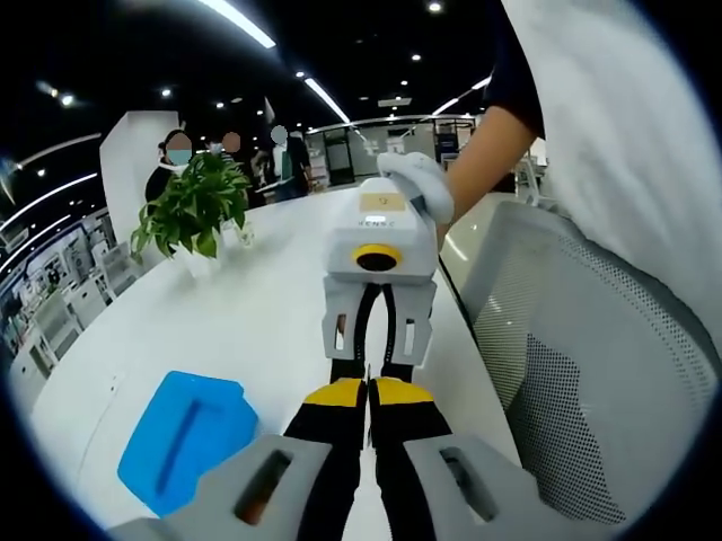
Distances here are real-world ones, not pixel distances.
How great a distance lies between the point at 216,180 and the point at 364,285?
1.845 ft

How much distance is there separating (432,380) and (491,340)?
0.106 metres

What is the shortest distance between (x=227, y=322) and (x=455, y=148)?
606.7 centimetres

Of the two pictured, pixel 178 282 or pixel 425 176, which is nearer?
pixel 425 176

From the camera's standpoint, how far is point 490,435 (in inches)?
5.90

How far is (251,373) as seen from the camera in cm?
25.9

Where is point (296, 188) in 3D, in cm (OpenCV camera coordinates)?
(-58.4, -70.1, 186.5)

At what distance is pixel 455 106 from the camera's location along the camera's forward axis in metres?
4.550

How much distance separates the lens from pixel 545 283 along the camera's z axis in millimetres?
204

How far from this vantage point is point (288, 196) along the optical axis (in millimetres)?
1824

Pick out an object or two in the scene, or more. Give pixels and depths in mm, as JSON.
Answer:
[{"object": "potted green plant", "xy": [191, 207], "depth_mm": 424}]

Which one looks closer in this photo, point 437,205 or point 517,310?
point 437,205

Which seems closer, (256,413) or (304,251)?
(256,413)

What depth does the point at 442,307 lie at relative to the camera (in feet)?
1.079

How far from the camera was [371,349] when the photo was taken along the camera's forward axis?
278mm

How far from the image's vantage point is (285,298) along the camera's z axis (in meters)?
0.416

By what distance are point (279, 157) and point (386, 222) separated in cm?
192.5

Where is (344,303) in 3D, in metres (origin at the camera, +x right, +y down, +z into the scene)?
(-0.015, 0.024, 0.175)
